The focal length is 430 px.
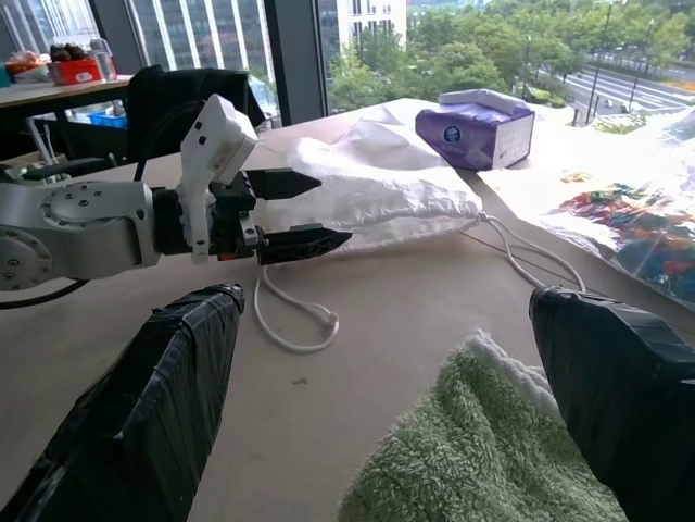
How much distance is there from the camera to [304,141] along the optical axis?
0.494 meters

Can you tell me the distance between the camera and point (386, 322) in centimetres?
28.6

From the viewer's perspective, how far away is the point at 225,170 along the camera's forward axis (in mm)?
272

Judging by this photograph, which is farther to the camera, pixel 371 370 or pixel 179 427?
pixel 371 370

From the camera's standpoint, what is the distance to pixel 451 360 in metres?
0.205

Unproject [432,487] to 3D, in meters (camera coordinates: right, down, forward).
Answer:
(0.033, 0.082, 0.155)

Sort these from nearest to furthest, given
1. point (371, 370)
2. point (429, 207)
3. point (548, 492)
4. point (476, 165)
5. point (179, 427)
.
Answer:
point (179, 427)
point (548, 492)
point (371, 370)
point (429, 207)
point (476, 165)

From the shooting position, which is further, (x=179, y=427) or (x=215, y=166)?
(x=215, y=166)

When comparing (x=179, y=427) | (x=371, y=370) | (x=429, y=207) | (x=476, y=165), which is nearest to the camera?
(x=179, y=427)

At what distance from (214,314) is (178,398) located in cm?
2.1

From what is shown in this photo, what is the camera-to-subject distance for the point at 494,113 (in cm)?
50.5

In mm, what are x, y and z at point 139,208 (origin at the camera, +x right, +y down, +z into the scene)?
(-129, -34, 272)

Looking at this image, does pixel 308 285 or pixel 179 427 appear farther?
pixel 308 285

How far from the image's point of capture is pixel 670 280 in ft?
0.883

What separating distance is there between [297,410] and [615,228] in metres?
0.264

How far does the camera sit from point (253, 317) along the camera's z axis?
297 millimetres

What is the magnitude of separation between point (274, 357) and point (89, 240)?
0.440 feet

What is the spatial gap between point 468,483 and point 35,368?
26.6 centimetres

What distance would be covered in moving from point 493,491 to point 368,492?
0.046 meters

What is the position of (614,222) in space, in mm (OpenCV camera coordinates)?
(205, -30, 318)

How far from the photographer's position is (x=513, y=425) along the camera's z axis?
0.594 feet

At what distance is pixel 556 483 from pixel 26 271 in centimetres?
30.3

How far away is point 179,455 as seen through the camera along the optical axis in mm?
65
